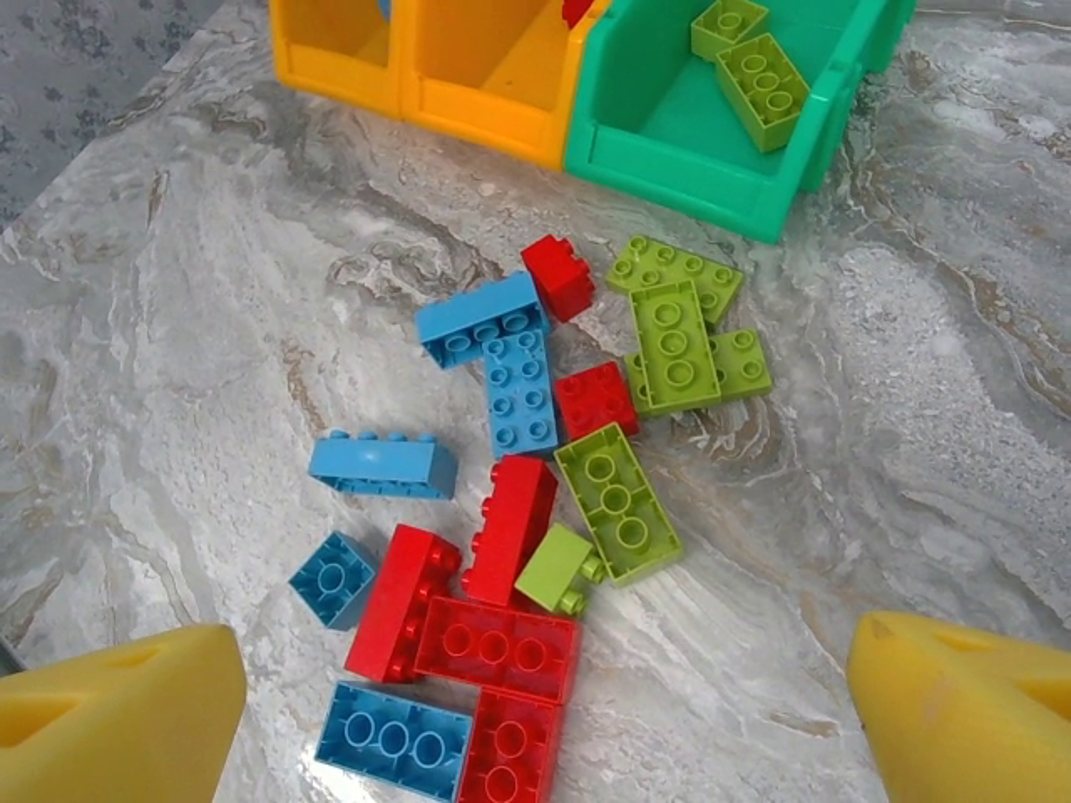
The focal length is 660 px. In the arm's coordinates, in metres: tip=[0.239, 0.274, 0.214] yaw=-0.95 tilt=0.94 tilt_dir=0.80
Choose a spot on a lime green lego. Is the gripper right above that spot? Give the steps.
Lime green lego: at (638, 542)
Spot straight below the gripper: (666, 704)
Offset right in the picture ~ -0.004 m
Offset up in the picture ~ 0.063 m
Picture right, in the arm's axes = (cos(yaw), sin(yaw)) = (cos(-0.95), sin(-0.95)) = (0.582, -0.813)
Picture up, in the arm's axes = (-sin(yaw), cos(yaw)) = (0.813, 0.582)
Move = offset right * picture right + offset up * picture up = -0.004 * (0.582, -0.813) + 0.063 * (0.813, 0.582) = (0.049, 0.040) m
New position = tip + move = (0.239, 0.274) + (0.049, 0.040) = (0.288, 0.314) m
Distance to move = sqrt(0.049**2 + 0.040**2) = 0.063 m
Lined up (within 0.02 m)? 0.063 >= 0.02, so no
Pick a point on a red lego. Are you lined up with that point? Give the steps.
Red lego: at (419, 567)
Spot straight below the gripper: (666, 704)
Offset right in the picture ~ -0.096 m
Offset up in the picture ~ 0.055 m
Picture right, in the arm's axes = (cos(yaw), sin(yaw)) = (cos(-0.95), sin(-0.95)) = (0.582, -0.813)
Picture up, in the arm's axes = (-sin(yaw), cos(yaw)) = (0.813, 0.582)
Move = offset right * picture right + offset up * picture up = -0.096 * (0.582, -0.813) + 0.055 * (0.813, 0.582) = (-0.011, 0.110) m
New position = tip + move = (0.239, 0.274) + (-0.011, 0.110) = (0.228, 0.384) m
Distance to move = sqrt((-0.011)**2 + 0.110**2) = 0.111 m
Lined up (within 0.02 m)? 0.111 >= 0.02, so no
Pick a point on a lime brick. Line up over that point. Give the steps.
Lime brick: at (648, 263)
Spot straight below the gripper: (666, 704)
Offset right in the picture ~ 0.015 m (as if seen from straight overhead; perspective puts the point's pixel left of the landing spot)
Offset up in the picture ~ 0.208 m
Picture right, in the arm's axes = (cos(yaw), sin(yaw)) = (cos(-0.95), sin(-0.95)) = (0.582, -0.813)
Picture up, in the arm's axes = (-sin(yaw), cos(yaw)) = (0.813, 0.582)
Move = offset right * picture right + offset up * picture up = 0.015 * (0.582, -0.813) + 0.208 * (0.813, 0.582) = (0.178, 0.109) m
New position = tip + move = (0.239, 0.274) + (0.178, 0.109) = (0.417, 0.383) m
Distance to move = sqrt(0.178**2 + 0.109**2) = 0.209 m
Already lined up (within 0.02 m)? 0.209 >= 0.02, so no
